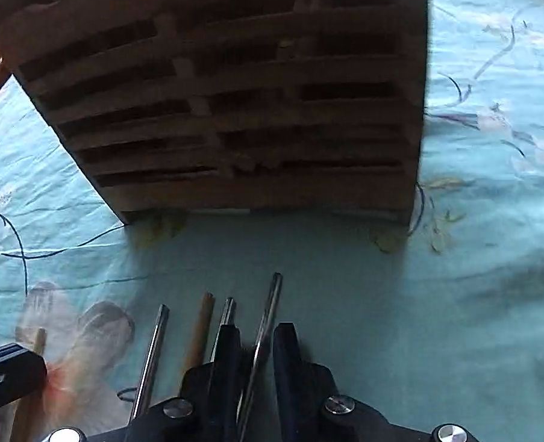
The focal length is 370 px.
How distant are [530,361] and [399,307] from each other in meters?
0.054

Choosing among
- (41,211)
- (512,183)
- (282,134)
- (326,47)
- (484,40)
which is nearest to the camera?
(326,47)

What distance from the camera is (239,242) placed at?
0.507 ft

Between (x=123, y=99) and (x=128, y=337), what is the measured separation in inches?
3.60

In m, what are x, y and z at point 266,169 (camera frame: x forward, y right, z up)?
(0.136, -0.002, 0.019)

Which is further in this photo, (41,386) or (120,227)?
(120,227)

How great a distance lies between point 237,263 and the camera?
148 mm

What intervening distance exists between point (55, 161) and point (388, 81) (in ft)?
0.764

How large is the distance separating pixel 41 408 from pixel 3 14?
15.7 centimetres

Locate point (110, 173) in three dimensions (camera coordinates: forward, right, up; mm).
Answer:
(151, -70, 21)

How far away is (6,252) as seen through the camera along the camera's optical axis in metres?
0.185

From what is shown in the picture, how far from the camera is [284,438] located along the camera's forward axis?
70 millimetres

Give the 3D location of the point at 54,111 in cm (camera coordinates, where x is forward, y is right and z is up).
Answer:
(12.4, -8.5, 4.4)

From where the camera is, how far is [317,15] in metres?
0.086

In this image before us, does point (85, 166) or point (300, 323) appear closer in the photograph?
point (300, 323)

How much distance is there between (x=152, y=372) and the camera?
124 mm

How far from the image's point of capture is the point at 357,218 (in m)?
0.150

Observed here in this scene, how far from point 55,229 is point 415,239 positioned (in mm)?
186

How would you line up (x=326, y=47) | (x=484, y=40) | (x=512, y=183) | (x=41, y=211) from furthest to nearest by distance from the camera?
(x=484, y=40), (x=41, y=211), (x=512, y=183), (x=326, y=47)

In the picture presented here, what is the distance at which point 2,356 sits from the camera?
0.384 ft

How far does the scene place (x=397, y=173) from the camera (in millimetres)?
126

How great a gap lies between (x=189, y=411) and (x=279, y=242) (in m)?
0.087

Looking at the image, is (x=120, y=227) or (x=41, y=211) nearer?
(x=120, y=227)
